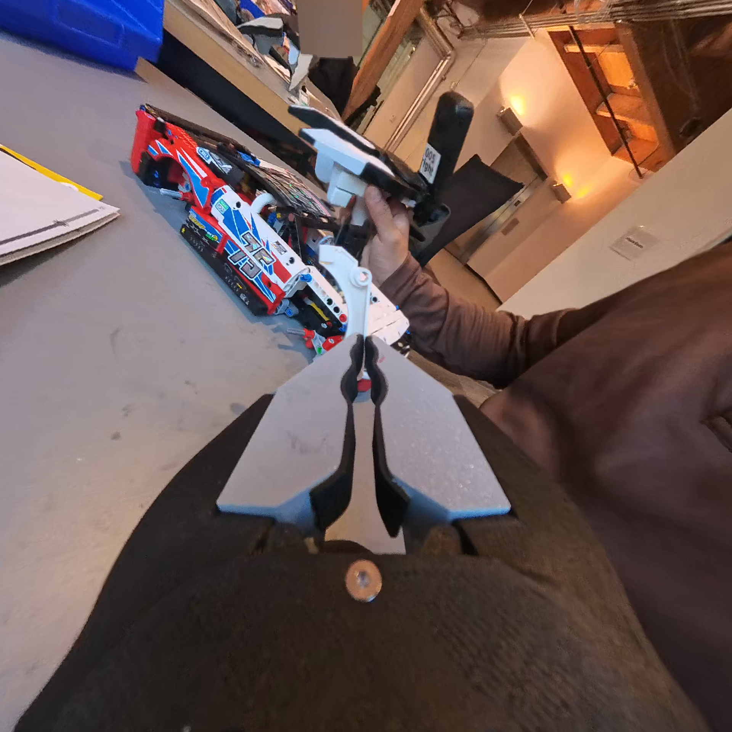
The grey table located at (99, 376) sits 14.1 centimetres from the camera.
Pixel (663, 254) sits 219.1 centimetres from the camera.
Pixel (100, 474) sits 11.9 centimetres from the camera.
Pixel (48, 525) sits 10.2 centimetres from the camera.
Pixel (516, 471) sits 7.2 centimetres from the camera.
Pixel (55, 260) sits 16.5 centimetres from the camera.
